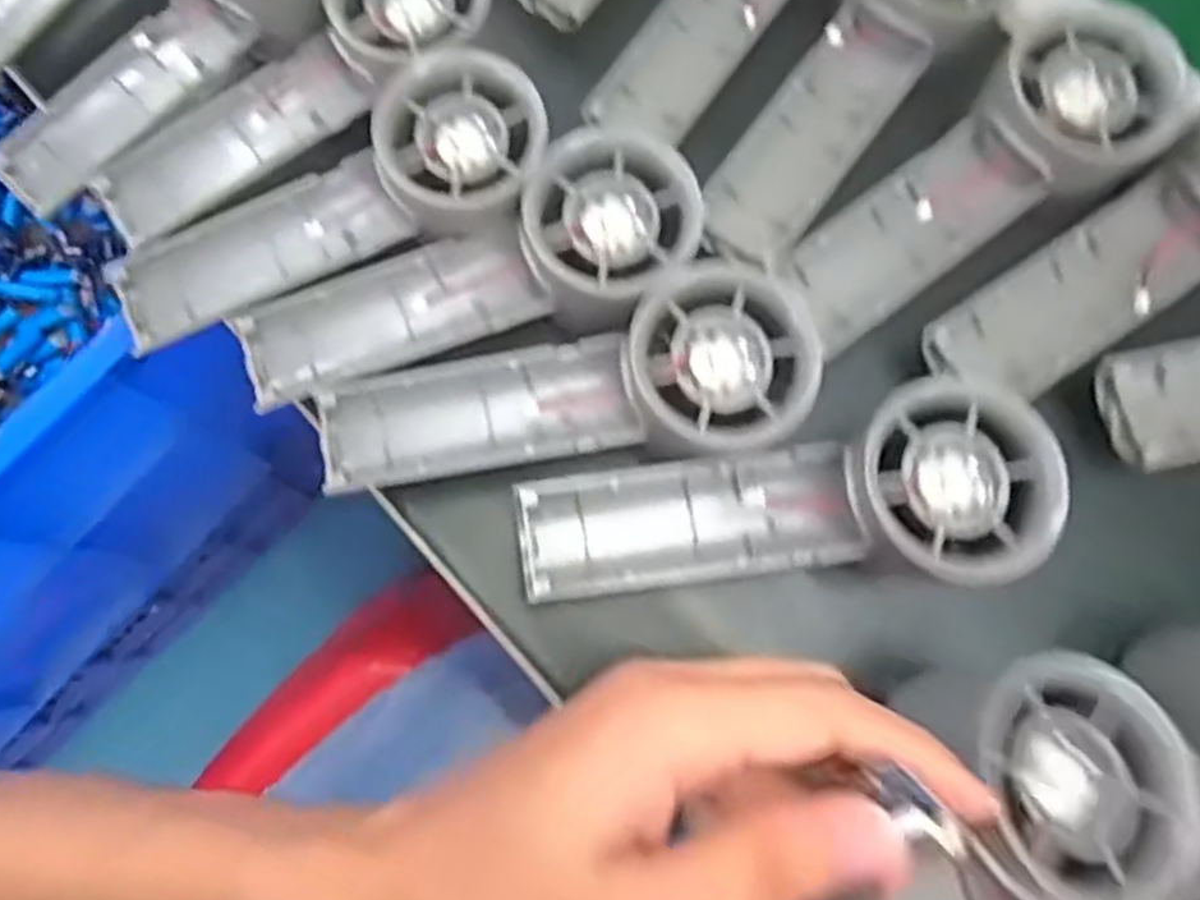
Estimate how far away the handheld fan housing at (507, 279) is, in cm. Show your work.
Endpoints: (258, 409), (689, 165)
Real size ≈ 17.0 cm
Apparent size = sqrt((689 - 258)^2 + (409 - 165)^2) = 495 px
Focal length ≈ 970 px
Depth = focal length * real size / apparent size = 970 * 17.0 / 495 = 33.3 cm
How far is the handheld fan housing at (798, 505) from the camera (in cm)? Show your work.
Endpoints: (514, 502), (1068, 477)
Real size ≈ 17.6 cm
Apparent size = sqrt((1068 - 514)^2 + (502 - 477)^2) = 555 px
Depth = focal length * real size / apparent size = 970 * 17.6 / 555 = 30.8 cm
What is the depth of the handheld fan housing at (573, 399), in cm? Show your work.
Endpoints: (318, 402), (824, 349)
Real size ≈ 16.6 cm
Apparent size = sqrt((824 - 318)^2 + (402 - 349)^2) = 509 px
Depth = focal length * real size / apparent size = 970 * 16.6 / 509 = 31.6 cm
